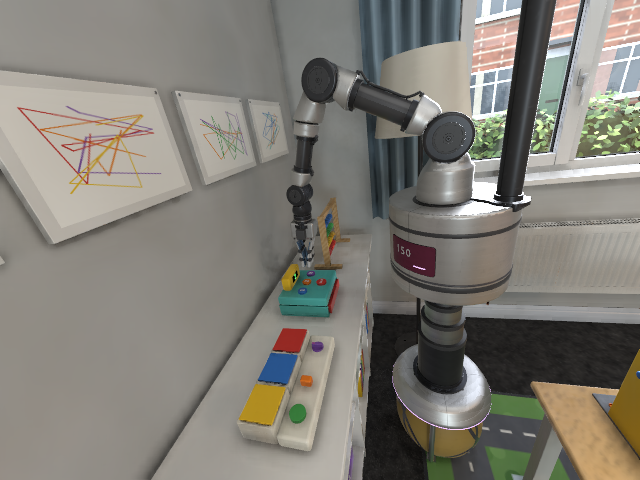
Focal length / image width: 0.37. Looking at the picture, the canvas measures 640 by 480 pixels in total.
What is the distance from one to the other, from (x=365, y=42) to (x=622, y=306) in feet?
6.931

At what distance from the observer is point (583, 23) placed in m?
1.122

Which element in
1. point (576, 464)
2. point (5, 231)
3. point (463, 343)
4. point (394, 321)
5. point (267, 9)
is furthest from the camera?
point (394, 321)

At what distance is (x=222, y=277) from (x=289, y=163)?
33.09 inches

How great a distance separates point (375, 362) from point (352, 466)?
592 millimetres

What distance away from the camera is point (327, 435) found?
1.907 feet

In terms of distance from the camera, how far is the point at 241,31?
1.012 meters

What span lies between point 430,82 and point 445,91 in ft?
0.199

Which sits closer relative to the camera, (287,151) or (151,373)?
(151,373)

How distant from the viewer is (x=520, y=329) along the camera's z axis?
1624 millimetres

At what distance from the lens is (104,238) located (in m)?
0.501

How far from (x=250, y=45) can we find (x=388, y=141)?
78.8 centimetres

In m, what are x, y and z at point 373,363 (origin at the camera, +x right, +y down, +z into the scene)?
(0.328, 0.756, 1.558)

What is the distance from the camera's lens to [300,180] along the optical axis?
80.0cm

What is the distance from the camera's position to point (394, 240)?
2.481ft

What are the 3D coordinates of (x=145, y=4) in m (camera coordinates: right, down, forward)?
(-0.416, -0.561, 0.606)

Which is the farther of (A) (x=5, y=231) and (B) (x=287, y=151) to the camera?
(B) (x=287, y=151)

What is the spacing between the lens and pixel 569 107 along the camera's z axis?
1.243 metres

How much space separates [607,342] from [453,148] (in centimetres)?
176.8

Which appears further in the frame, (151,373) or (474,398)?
(474,398)

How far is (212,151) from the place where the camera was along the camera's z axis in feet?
2.611

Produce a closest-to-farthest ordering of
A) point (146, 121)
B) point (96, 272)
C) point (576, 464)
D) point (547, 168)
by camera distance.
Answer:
1. point (96, 272)
2. point (146, 121)
3. point (576, 464)
4. point (547, 168)

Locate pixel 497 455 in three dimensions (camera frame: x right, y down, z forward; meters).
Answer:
(0.745, 0.904, 1.068)
